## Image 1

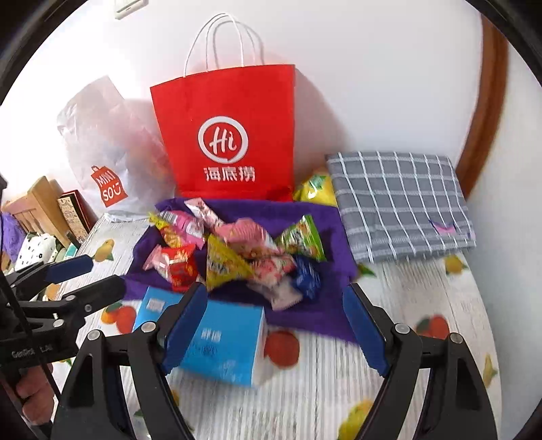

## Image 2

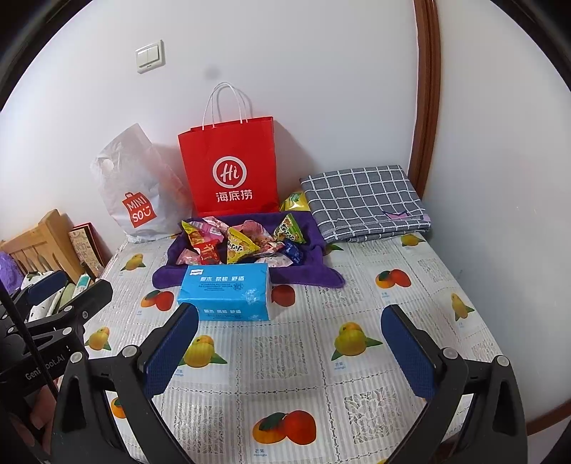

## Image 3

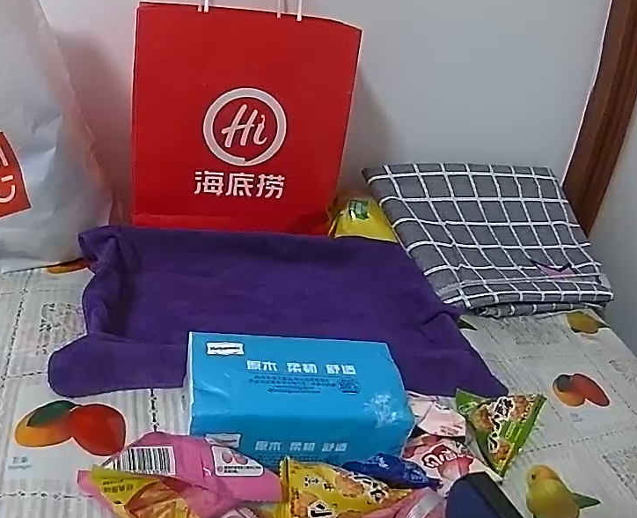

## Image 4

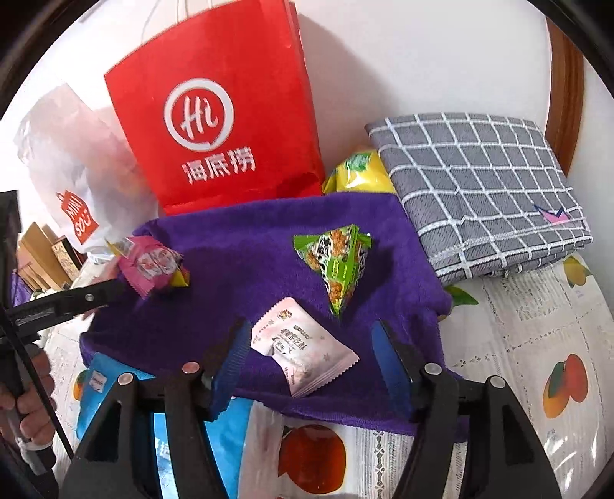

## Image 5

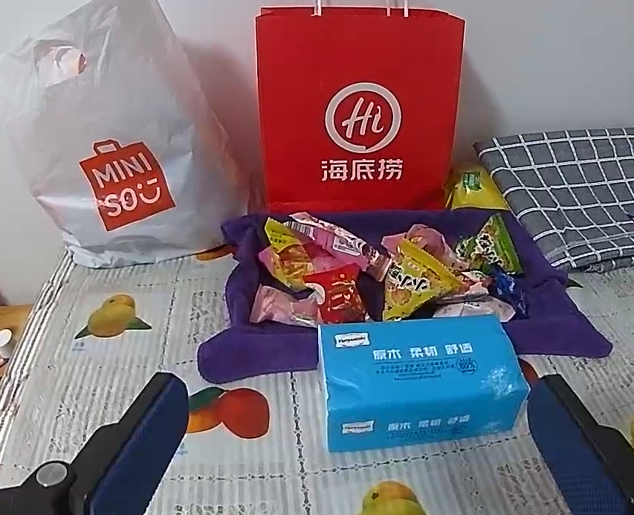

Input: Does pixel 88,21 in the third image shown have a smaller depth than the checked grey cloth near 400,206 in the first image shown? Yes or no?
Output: No.
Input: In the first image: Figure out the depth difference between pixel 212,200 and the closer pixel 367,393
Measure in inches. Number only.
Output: 8.2
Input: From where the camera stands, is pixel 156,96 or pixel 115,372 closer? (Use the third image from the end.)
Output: pixel 115,372
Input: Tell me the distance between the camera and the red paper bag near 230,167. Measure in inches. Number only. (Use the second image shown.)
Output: 19.3
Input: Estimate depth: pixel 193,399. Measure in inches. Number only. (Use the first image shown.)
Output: 7.0
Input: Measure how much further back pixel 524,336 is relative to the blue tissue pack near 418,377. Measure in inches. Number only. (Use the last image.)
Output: 3.0
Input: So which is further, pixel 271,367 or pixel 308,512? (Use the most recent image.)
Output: pixel 271,367
